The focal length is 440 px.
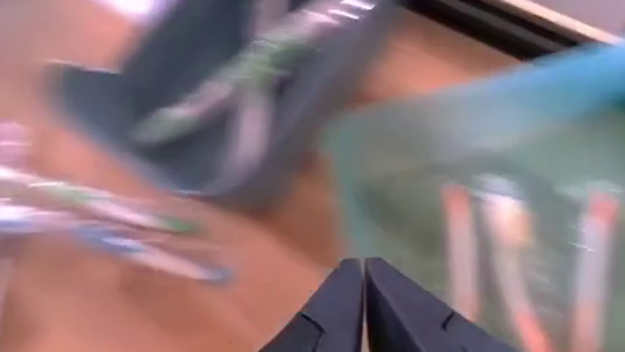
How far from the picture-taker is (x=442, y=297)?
0.761 feet

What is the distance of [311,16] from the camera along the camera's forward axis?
11.05 inches

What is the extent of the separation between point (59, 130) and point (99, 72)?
0.338 feet

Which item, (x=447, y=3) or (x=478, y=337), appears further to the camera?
(x=447, y=3)

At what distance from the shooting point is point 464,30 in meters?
0.289

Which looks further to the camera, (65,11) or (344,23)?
(65,11)

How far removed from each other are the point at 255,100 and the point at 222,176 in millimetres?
53

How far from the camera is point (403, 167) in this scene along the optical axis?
265 millimetres

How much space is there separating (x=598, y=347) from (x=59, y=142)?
14.83 inches

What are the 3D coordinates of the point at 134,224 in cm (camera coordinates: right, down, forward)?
(-11.7, 3.2, 28.9)

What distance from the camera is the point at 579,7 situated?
0.269 metres

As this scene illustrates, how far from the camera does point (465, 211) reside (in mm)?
246

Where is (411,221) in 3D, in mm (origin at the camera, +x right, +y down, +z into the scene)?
(58, 27, 253)

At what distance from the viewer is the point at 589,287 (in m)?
0.211

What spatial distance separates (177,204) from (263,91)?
3.73 inches

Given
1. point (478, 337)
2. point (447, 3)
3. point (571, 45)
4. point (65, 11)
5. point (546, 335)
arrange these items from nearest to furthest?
point (478, 337)
point (546, 335)
point (571, 45)
point (447, 3)
point (65, 11)

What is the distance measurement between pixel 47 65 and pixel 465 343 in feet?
1.355

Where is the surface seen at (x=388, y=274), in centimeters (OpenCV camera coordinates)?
(1.6, 2.1, 9.1)

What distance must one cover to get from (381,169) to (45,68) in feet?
0.982

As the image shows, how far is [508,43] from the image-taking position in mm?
277

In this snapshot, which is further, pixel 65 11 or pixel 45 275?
pixel 65 11

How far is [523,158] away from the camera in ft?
0.807

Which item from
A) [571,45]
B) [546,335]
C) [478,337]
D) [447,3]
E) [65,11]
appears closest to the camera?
[478,337]
